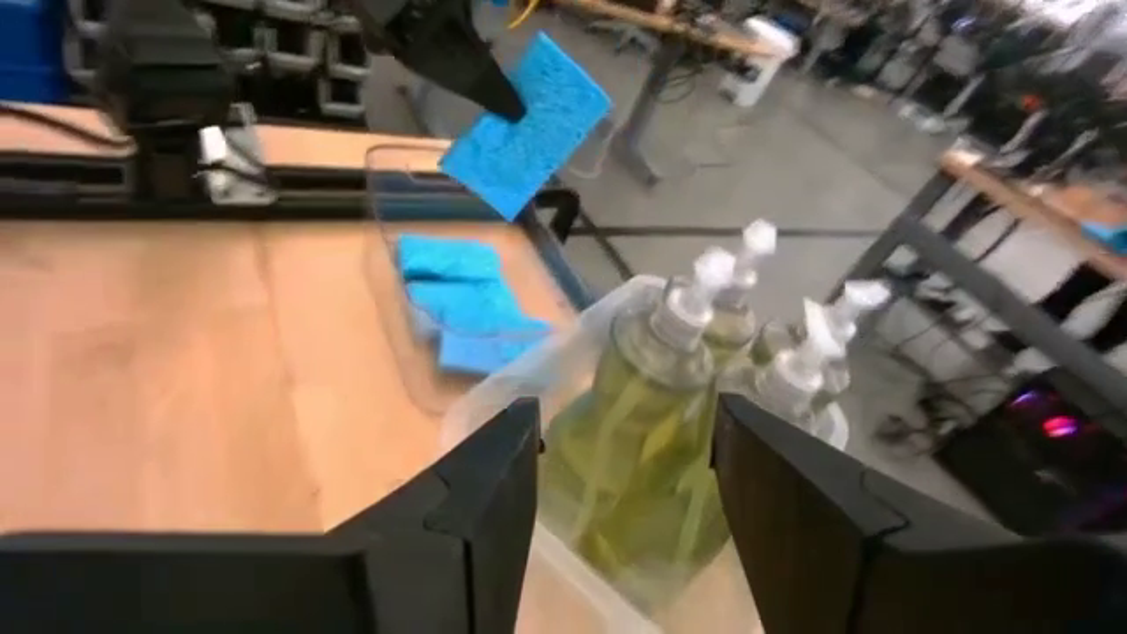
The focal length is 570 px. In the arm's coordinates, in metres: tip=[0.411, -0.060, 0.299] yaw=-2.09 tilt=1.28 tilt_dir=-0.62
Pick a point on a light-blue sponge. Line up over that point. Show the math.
Light-blue sponge: at (506, 155)
Going straight down, the gripper lands: below the image
Gap right in the image ≈ -0.029 m
Gap up in the image ≈ 0.294 m
Image right, in the arm's axes = (cos(yaw), sin(yaw)) = (cos(-2.09), sin(-2.09)) = (-0.496, -0.868)
Image up, in the arm's axes = (-sin(yaw), cos(yaw)) = (0.868, -0.496)
Move = gap right × image right + gap up × image up = -0.029 × (-0.496, -0.868) + 0.294 × (0.868, -0.496) = (0.270, -0.121) m
Goal = tip + move = (0.411, -0.060) + (0.270, -0.121) = (0.681, -0.181) m
Length of the move = √(0.270² + (-0.121)²) = 0.296 m
Lined up before the move (within 0.02 m)? 0.296 ≥ 0.02, so no
